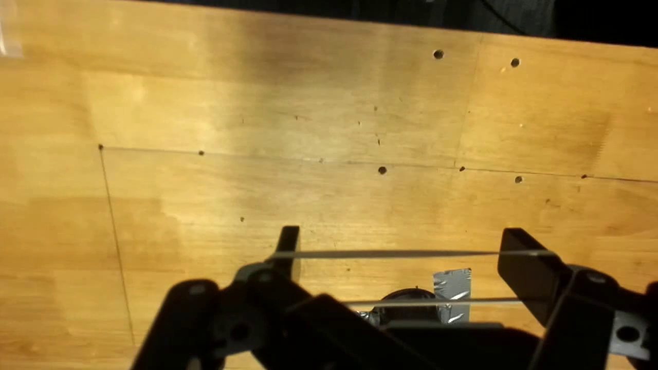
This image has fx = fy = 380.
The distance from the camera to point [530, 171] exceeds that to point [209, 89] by 6 cm.
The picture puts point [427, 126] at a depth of 40 cm.
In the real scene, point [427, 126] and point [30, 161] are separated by 42 cm, point to point.
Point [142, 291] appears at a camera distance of 46 cm.
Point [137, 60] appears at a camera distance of 36 cm.
